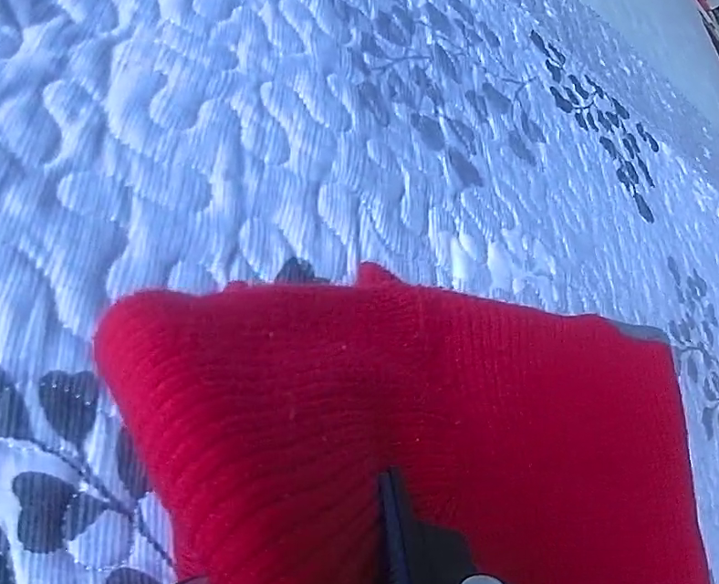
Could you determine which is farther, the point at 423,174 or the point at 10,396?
the point at 423,174

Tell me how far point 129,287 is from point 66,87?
0.07 metres

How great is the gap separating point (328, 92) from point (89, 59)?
9.8 centimetres

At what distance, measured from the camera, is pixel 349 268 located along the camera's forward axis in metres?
0.19

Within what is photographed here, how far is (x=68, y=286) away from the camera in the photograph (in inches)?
4.90

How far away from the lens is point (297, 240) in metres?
0.18

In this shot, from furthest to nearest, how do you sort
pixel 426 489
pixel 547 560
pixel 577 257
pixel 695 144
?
pixel 695 144, pixel 577 257, pixel 547 560, pixel 426 489

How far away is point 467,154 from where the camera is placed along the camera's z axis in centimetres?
27.4

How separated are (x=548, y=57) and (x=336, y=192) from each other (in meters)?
0.31

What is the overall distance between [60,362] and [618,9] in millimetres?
768

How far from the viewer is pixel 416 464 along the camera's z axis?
145 mm

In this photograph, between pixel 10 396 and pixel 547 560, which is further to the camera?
pixel 547 560

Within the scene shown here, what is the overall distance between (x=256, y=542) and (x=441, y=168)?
7.93 inches

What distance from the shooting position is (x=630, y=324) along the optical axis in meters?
0.32

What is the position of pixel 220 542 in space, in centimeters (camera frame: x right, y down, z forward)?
(-2.2, 3.9, 8.0)

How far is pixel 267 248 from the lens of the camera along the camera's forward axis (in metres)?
0.17

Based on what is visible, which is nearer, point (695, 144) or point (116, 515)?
point (116, 515)

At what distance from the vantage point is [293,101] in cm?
20.3

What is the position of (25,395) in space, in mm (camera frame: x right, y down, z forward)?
(-74, 22, 106)

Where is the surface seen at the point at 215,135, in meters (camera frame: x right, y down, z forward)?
(-0.046, -0.052, 0.174)

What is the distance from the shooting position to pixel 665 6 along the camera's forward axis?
861mm

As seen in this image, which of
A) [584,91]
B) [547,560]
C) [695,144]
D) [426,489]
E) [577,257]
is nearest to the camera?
[426,489]

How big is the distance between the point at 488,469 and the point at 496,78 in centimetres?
26.2
